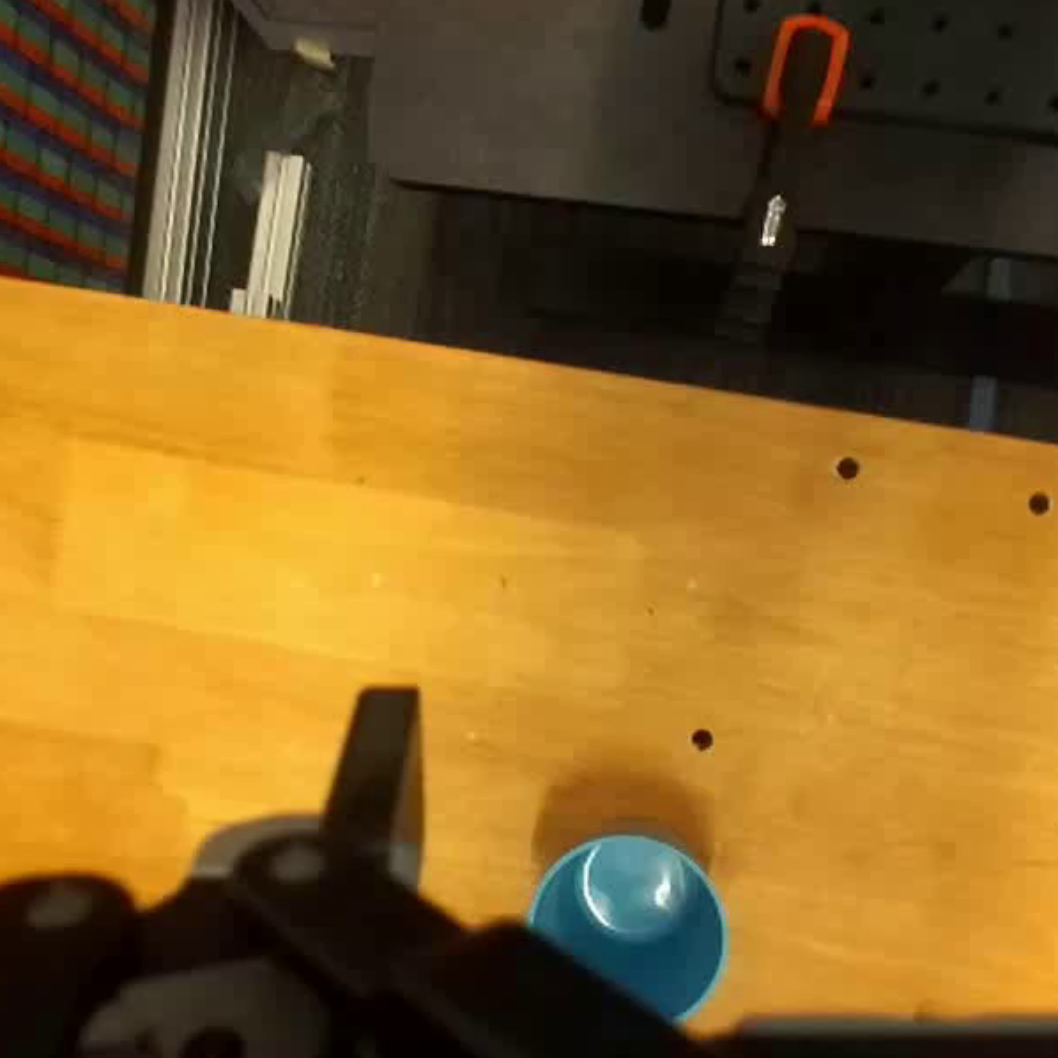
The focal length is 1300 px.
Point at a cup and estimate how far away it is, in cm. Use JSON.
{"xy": [643, 915], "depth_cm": 56.2}
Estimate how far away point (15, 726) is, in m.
0.606
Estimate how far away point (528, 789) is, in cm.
56.9
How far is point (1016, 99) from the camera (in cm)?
54.1
